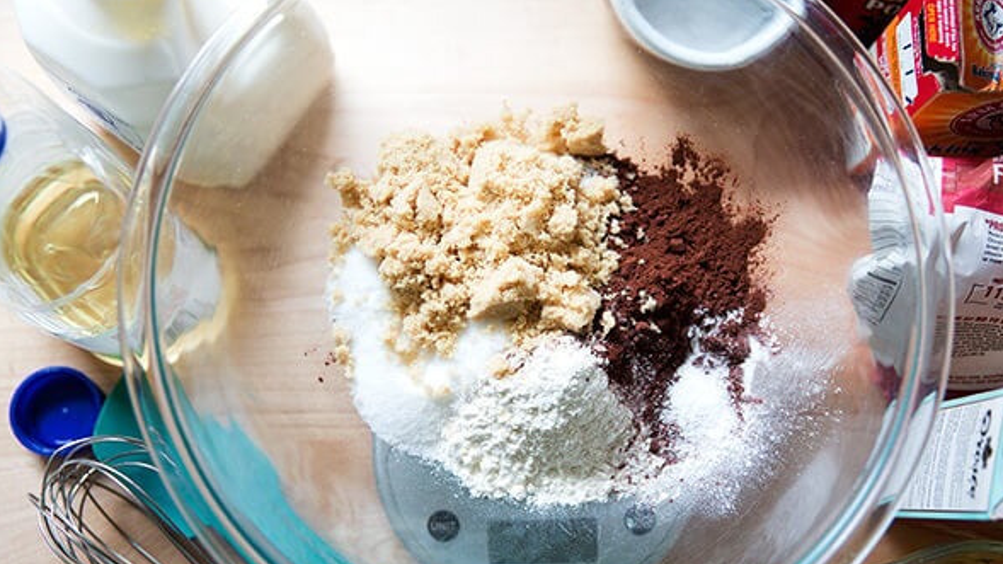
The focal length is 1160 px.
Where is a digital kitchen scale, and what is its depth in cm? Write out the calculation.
Location: (518, 539)
Opposite edges: (385, 508), (654, 563)
Apparent size = √((654 − 385)² + (563 − 508)²) = 275 px
Real size ≈ 10.6 cm
Depth = focal length × real size ÷ apparent size = 1160 × 10.6 ÷ 275 = 44.7 cm
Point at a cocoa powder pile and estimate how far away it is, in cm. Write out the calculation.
Location: (680, 280)
Opposite edges: (653, 447), (697, 150)
Apparent size = √((697 − 653)² + (447 − 150)²) = 300 px
Real size ≈ 11.8 cm
Depth = focal length × real size ÷ apparent size = 1160 × 11.8 ÷ 300 = 45.6 cm
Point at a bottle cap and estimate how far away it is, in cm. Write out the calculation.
Location: (55, 409)
Opposite edges: (14, 431), (96, 385)
Apparent size = √((96 − 14)² + (431 − 385)²) = 94 px
Real size ≈ 3.8 cm
Depth = focal length × real size ÷ apparent size = 1160 × 3.8 ÷ 94 = 46.9 cm
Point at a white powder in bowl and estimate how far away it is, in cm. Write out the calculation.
Location: (544, 431)
Opposite edges: (441, 448), (632, 420)
Apparent size = √((632 − 441)² + (448 − 420)²) = 193 px
Real size ≈ 7.2 cm
Depth = focal length × real size ÷ apparent size = 1160 × 7.2 ÷ 193 = 43.3 cm
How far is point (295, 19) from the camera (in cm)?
43.3
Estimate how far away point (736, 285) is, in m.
0.457
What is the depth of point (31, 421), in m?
0.470
